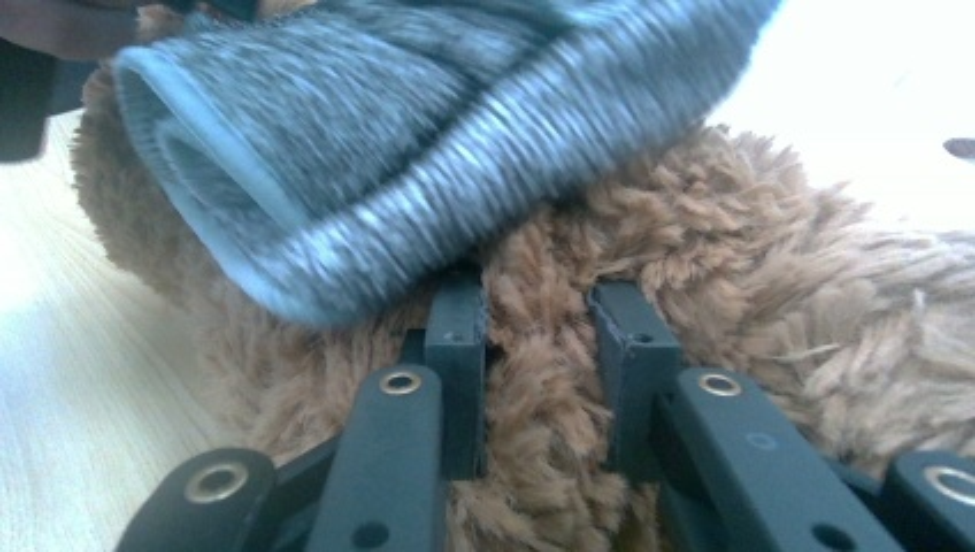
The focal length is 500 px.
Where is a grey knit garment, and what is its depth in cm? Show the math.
Location: (359, 129)
Opposite edges: (168, 196), (734, 79)
Size in the image = sqrt((734 - 168)^2 + (196 - 79)^2) = 578 px
Actual size ≈ 11.0 cm
Distance from the camera = focal length * actual size / size in the image = 500 * 11.0 / 578 = 9.5 cm
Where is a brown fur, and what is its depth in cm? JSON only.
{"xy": [808, 297], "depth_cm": 8.9}
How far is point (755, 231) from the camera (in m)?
0.096
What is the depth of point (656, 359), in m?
0.075
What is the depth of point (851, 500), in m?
0.051
